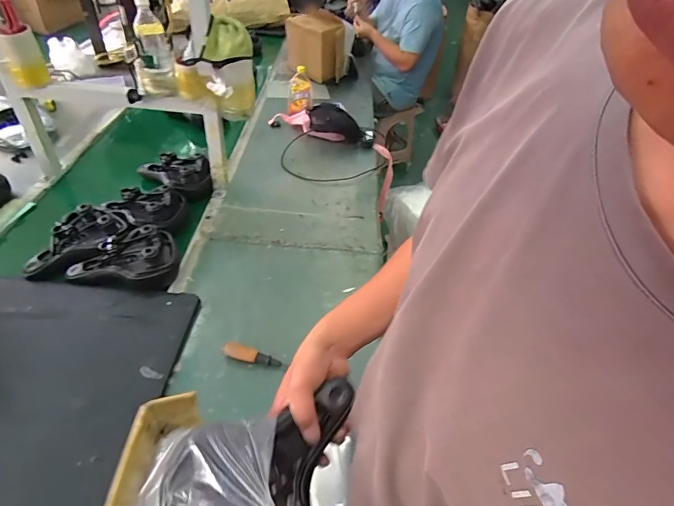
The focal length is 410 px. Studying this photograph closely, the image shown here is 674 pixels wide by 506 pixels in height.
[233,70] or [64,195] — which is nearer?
[233,70]

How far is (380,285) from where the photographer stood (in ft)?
1.798

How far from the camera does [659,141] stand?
0.161 metres

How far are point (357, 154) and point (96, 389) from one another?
113.0cm

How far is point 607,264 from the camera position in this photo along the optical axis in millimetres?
171

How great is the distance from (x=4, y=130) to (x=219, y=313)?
113.4 cm

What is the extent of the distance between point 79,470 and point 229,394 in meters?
0.266

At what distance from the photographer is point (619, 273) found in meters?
0.167

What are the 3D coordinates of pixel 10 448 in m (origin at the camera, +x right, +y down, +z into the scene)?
(-0.543, 0.325, 0.682)

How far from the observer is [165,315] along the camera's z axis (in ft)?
3.030

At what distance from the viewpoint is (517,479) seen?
0.678ft

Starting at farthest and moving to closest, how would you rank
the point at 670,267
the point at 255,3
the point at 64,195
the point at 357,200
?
the point at 255,3 → the point at 64,195 → the point at 357,200 → the point at 670,267

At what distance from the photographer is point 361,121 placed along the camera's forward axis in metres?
1.629

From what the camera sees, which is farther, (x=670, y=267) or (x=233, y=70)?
(x=233, y=70)

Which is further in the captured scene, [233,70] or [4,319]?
[233,70]

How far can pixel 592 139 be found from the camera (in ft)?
0.613

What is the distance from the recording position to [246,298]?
39.47 inches

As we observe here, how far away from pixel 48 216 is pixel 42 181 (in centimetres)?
74.5

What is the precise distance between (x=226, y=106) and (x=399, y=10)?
59.10 inches

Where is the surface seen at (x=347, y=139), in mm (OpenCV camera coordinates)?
(42, -437, 1582)

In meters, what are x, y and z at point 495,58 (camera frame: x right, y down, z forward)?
(0.115, -0.141, 0.298)

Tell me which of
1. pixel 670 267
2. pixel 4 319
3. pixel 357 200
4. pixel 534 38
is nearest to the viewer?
pixel 670 267

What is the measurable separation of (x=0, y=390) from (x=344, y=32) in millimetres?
1885
